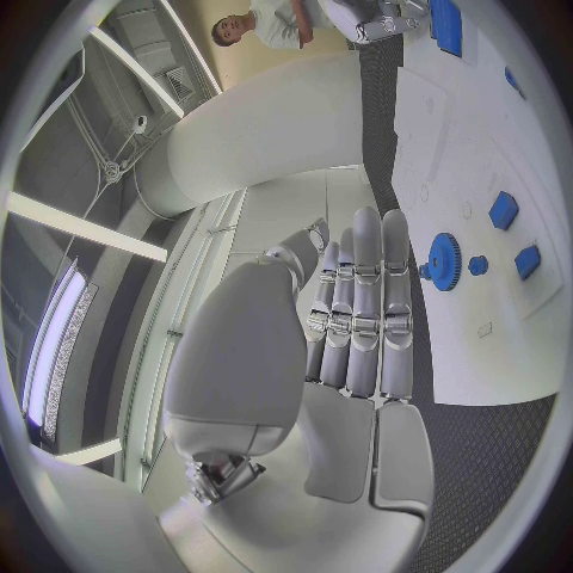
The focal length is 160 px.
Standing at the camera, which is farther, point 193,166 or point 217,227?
point 217,227

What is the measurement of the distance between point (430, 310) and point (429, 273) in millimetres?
54

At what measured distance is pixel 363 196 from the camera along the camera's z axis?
127.0 centimetres

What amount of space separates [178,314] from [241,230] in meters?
0.949

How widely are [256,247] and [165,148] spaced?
112.9 centimetres

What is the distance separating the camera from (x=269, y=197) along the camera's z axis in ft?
4.978

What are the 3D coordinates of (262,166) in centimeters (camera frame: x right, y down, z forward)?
(-22.2, -79.2, 116.9)

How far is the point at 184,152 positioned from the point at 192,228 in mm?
883

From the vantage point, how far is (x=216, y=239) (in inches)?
77.36

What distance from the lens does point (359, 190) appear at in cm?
130.2

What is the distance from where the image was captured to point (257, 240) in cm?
135.5

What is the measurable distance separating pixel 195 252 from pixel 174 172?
2.737ft

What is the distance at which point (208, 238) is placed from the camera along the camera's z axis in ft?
6.592

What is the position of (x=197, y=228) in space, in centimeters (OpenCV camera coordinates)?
(-117.7, -61.2, 183.2)

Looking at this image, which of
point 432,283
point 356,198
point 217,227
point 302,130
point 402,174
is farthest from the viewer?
point 217,227

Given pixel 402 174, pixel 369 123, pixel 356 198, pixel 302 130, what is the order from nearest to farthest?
pixel 402 174 < pixel 369 123 < pixel 302 130 < pixel 356 198

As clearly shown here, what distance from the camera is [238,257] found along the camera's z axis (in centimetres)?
134.4

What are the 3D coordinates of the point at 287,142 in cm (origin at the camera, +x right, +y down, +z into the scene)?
(-1.7, -83.9, 99.1)

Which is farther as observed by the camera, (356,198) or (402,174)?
(356,198)

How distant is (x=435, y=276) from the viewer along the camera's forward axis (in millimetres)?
166

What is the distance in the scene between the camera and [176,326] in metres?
1.361

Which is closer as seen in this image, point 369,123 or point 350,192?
point 369,123

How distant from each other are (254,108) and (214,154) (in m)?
0.471
